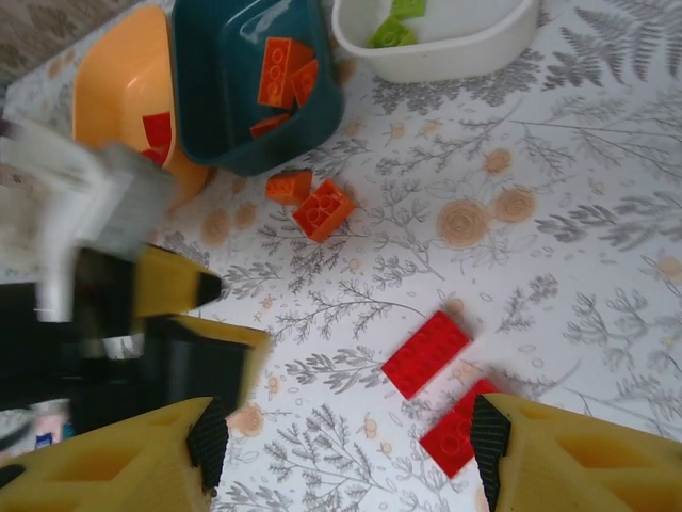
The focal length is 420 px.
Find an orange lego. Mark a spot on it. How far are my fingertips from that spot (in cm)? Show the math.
Where the fingertips would meet: at (349, 414), depth ≈ 9.3 cm
Orange lego: at (288, 56), depth ≈ 40.2 cm
Ahead = object depth - fingertip depth = 40.2 - 9.3 = 30.9 cm
Right of the fingertips ≈ -5.5 cm
Down from the fingertips ≈ -22.9 cm
Total distance = sqrt(ahead^2 + right^2 + down^2) = sqrt(30.9^2 + (-5.5)^2 + (-22.9)^2) = 38.9 cm
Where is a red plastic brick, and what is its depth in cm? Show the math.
Position in the image: (439, 340)
Opposite edges: (394, 384), (455, 325)
Size in pixels = sqrt((455 - 394)^2 + (384 - 325)^2) = 85 px
Real size ≈ 6.3 cm
Distance = focal length * real size / size in pixels = 420 * 6.3 / 85 = 31.1 cm
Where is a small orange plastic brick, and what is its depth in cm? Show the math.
Position in the image: (323, 212)
Opposite edges: (304, 231), (342, 193)
Size in pixels = sqrt((342 - 304)^2 + (231 - 193)^2) = 54 px
Real size ≈ 4.8 cm
Distance = focal length * real size / size in pixels = 420 * 4.8 / 54 = 37.3 cm
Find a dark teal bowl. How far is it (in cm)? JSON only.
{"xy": [218, 34], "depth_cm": 49.2}
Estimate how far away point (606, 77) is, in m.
0.302
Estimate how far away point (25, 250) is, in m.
0.518
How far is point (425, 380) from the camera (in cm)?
29.8
